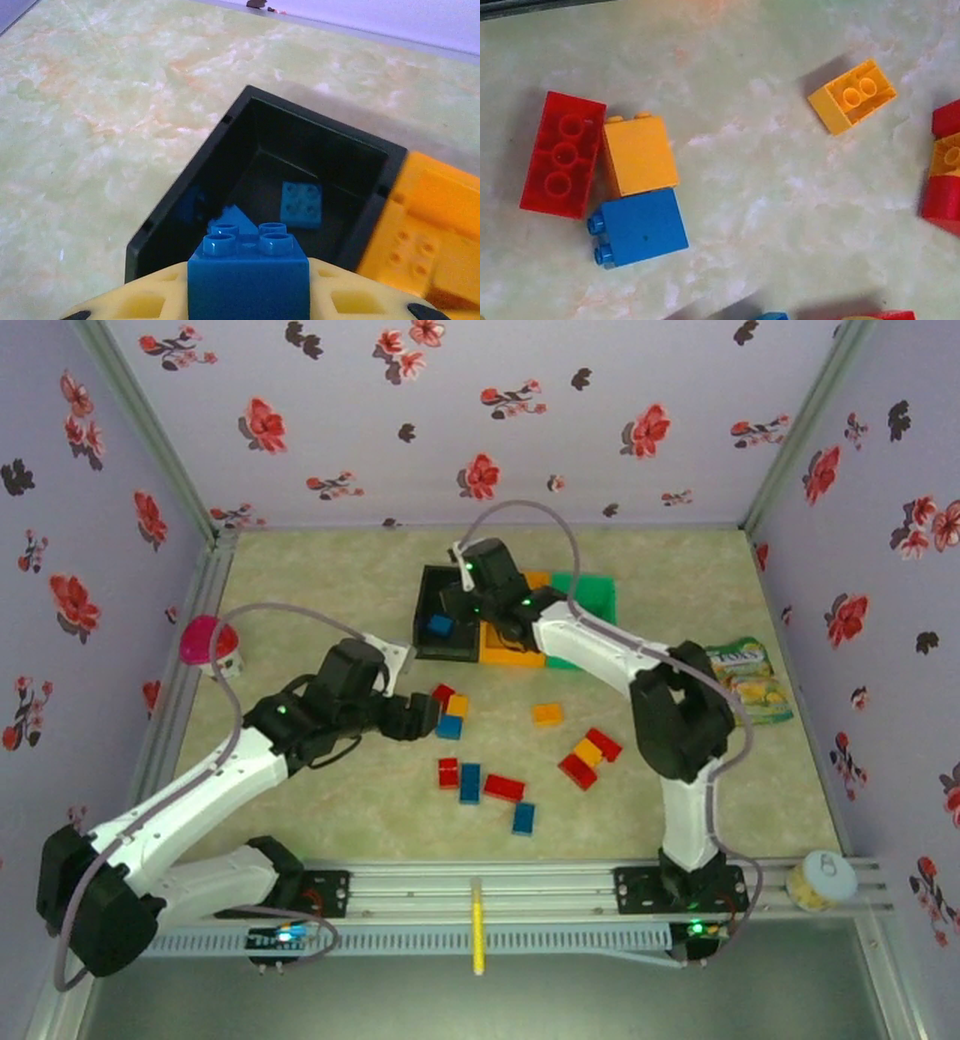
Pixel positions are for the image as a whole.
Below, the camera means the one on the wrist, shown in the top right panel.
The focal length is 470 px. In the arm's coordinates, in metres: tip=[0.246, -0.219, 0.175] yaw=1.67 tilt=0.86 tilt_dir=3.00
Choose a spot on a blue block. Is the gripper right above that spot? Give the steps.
Blue block: at (639, 226)
Spot straight below the gripper: (579, 313)
Gap right in the picture ≈ 0.022 m
Gap up in the picture ≈ 0.042 m
Picture right, in the arm's axes = (cos(yaw), sin(yaw)) = (cos(1.67), sin(1.67)) = (-0.099, 0.995)
Picture up, in the arm's axes = (-sin(yaw), cos(yaw)) = (-0.995, -0.099)
Move = gap right × picture right + gap up × picture up = 0.022 × (-0.099, 0.995) + 0.042 × (-0.995, -0.099) = (-0.044, 0.018) m
Target = tip + move = (0.246, -0.219) + (-0.044, 0.018) = (0.202, -0.201) m
Length of the move = √((-0.044)² + 0.018²) = 0.048 m
Lined up (within 0.02 m)? 0.048 ≥ 0.02, so no
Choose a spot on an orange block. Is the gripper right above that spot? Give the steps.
Orange block: at (639, 155)
Spot straight below the gripper: (579, 313)
Gap right in the picture ≈ 0.022 m
Gap up in the picture ≈ 0.078 m
Picture right, in the arm's axes = (cos(yaw), sin(yaw)) = (cos(1.67), sin(1.67)) = (-0.099, 0.995)
Picture up, in the arm's axes = (-sin(yaw), cos(yaw)) = (-0.995, -0.099)
Move = gap right × picture right + gap up × picture up = 0.022 × (-0.099, 0.995) + 0.078 × (-0.995, -0.099) = (-0.080, 0.014) m
Target = tip + move = (0.246, -0.219) + (-0.080, 0.014) = (0.166, -0.205) m
Length of the move = √((-0.080)² + 0.014²) = 0.081 m
Lined up (within 0.02 m)? 0.081 ≥ 0.02, so no
